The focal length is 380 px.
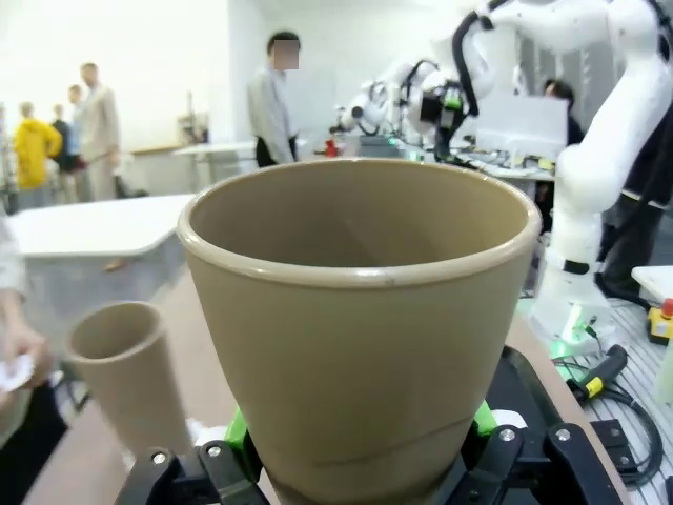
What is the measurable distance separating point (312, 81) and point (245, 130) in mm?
1624

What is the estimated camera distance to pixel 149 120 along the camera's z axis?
4.252 metres

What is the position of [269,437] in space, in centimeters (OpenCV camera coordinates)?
(-1.5, 4.2, 8.3)

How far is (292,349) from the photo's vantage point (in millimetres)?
62

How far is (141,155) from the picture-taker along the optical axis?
379.5cm

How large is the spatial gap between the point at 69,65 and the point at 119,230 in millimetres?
4548

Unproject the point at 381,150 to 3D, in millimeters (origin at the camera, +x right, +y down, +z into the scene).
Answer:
(263, -619, 2137)

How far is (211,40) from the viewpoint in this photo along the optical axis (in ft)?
10.145

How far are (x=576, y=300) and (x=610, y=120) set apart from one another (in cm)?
35.9

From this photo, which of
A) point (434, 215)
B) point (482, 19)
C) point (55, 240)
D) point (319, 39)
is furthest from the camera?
point (319, 39)

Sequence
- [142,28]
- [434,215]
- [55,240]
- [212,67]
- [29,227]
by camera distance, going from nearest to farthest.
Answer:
[434,215] → [55,240] → [29,227] → [212,67] → [142,28]

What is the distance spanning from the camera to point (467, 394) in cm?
7.5

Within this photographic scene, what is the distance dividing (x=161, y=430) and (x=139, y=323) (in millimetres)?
94

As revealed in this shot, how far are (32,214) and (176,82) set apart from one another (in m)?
3.425

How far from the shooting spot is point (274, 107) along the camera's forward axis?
2.348m

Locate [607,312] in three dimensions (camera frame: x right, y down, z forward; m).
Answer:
(0.595, 0.118, 0.687)

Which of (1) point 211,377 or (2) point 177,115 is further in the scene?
(2) point 177,115

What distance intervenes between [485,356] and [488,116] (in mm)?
2373

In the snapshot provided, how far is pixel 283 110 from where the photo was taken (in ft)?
7.890

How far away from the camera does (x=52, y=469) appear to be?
0.923ft

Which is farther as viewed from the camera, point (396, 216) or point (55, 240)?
point (55, 240)

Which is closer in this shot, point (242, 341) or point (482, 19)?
point (242, 341)

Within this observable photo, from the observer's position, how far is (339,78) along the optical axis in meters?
4.692
